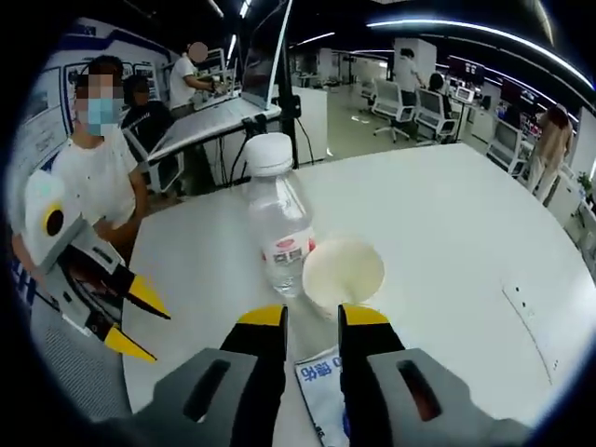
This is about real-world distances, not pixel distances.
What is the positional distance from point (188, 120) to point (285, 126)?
0.272m

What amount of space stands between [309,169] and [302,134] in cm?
144.9

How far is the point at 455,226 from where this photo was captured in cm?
28.3

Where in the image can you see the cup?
(343, 275)

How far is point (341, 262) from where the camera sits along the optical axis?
0.174 metres

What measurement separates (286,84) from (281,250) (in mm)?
428

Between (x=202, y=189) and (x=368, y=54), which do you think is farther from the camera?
(x=368, y=54)

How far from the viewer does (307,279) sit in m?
0.152

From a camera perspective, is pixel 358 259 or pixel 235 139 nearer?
pixel 358 259

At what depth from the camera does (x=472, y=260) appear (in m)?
0.227

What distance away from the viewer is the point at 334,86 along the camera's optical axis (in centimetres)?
455.1

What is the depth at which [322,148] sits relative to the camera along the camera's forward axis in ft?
6.421

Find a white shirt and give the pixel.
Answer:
(93, 177)

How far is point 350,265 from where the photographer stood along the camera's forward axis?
0.172 metres

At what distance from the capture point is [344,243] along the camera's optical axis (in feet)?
0.580

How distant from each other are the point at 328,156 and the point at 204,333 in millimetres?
2121

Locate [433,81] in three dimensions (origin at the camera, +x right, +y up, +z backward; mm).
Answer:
(1555, 1672, -1625)

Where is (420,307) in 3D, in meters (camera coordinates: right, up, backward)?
(0.136, -0.110, -0.191)

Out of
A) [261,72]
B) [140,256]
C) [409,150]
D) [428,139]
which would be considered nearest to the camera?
[140,256]
